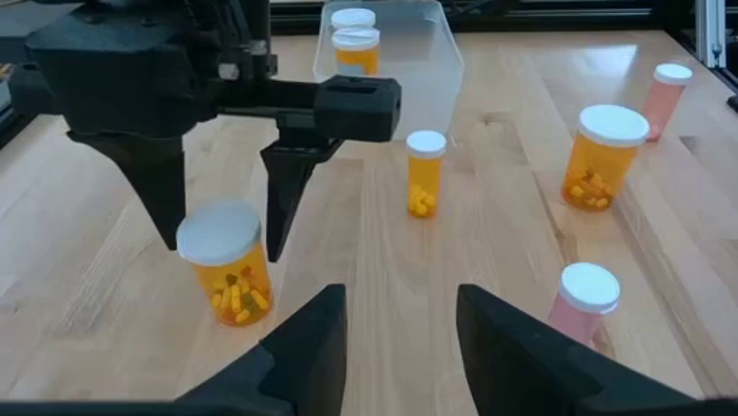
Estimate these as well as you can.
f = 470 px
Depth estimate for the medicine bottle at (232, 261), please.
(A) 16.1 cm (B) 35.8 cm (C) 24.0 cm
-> (C) 24.0 cm
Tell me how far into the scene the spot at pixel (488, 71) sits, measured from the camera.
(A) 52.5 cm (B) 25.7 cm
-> (A) 52.5 cm
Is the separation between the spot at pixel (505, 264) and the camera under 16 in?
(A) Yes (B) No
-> (A) Yes
